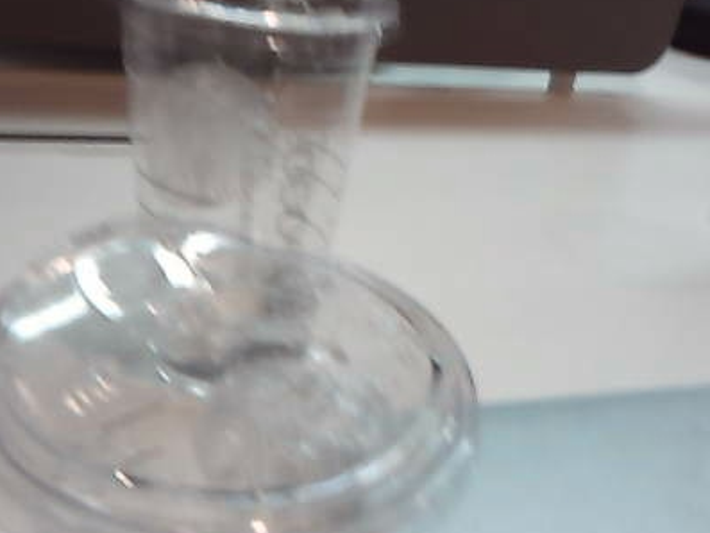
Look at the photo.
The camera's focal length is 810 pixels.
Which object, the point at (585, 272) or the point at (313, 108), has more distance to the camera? the point at (585, 272)
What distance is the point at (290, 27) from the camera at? about 23.3 centimeters
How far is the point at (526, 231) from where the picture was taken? about 50.5 centimeters
